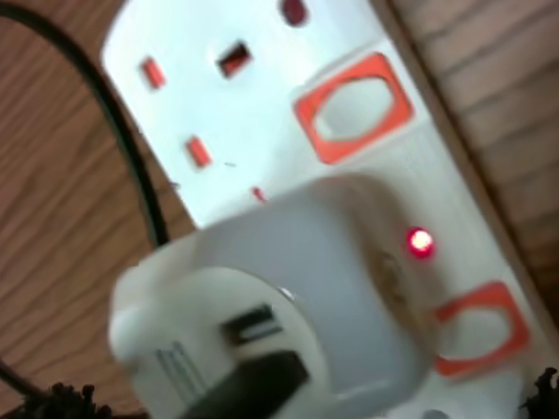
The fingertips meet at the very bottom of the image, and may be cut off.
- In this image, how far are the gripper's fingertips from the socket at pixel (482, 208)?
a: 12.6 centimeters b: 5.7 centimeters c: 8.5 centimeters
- b
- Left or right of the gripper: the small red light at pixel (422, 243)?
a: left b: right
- b
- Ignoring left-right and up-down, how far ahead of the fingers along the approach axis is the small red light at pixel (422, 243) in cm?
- 1.6 centimeters
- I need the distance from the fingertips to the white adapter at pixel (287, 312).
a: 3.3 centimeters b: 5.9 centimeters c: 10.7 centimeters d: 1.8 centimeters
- a
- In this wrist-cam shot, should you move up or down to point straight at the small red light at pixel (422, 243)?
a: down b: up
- b
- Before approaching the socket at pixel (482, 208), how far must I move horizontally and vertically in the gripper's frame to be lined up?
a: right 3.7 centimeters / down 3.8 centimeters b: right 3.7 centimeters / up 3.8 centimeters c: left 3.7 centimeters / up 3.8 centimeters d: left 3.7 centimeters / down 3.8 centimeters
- b
